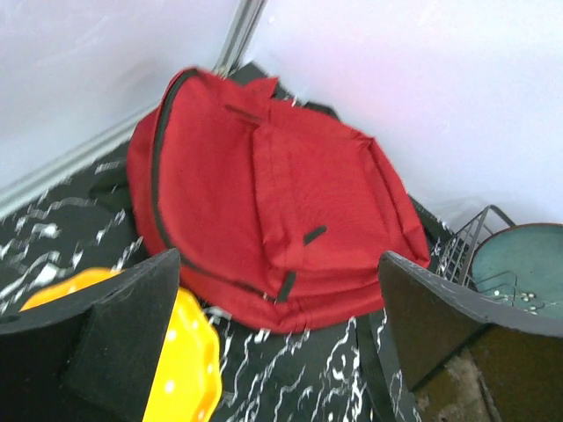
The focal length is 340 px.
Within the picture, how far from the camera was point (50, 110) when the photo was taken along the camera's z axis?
34.2 cm

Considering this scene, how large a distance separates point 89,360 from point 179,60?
49.3cm

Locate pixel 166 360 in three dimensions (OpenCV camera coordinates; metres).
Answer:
(-0.114, 0.144, 0.333)

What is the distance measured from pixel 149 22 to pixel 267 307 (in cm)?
35.0

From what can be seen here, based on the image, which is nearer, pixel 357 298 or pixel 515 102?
pixel 357 298

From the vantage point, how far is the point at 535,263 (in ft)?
1.842

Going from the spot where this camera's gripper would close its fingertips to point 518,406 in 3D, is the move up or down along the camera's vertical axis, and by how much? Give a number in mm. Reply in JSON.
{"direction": "down", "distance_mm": 18}

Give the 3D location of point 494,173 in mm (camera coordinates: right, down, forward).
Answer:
(362, -69, 580)

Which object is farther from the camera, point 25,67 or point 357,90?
point 357,90

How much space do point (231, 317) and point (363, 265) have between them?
0.605 ft

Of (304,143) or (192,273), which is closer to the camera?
(192,273)

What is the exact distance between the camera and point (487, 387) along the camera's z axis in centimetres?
7.1

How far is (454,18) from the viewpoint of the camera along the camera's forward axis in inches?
18.66

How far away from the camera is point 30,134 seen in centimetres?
34.0

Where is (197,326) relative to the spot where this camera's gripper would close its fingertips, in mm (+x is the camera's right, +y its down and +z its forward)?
(-86, 97, 205)

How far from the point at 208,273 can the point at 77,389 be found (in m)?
0.275

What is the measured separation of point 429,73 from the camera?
1.744 ft

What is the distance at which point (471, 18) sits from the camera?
0.466 metres

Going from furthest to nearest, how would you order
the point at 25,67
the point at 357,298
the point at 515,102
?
the point at 515,102
the point at 357,298
the point at 25,67

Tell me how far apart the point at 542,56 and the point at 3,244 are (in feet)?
2.216

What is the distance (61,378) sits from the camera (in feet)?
0.229

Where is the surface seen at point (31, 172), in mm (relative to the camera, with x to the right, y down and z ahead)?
(-274, -45, 370)

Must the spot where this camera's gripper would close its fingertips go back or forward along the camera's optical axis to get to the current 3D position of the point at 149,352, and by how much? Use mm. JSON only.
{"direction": "back", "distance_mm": 33}

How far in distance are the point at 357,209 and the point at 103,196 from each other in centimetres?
33.6

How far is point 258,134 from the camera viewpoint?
512mm

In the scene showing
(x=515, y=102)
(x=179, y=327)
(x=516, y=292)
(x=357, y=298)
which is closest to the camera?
(x=179, y=327)

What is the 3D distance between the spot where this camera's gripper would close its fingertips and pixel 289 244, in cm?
27.8
